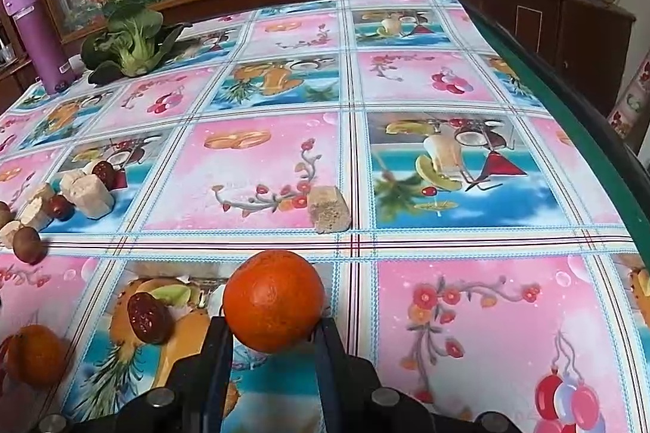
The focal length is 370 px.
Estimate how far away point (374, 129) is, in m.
0.260
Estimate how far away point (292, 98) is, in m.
0.315
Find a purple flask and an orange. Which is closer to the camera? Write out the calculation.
Purple flask: pixel (23, 2), depth ≈ 41.0 cm
Orange: pixel (275, 293), depth ≈ 10.5 cm
Compare the depths: 10.5 < 41.0
Closer to the camera: orange
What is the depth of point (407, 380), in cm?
13.4
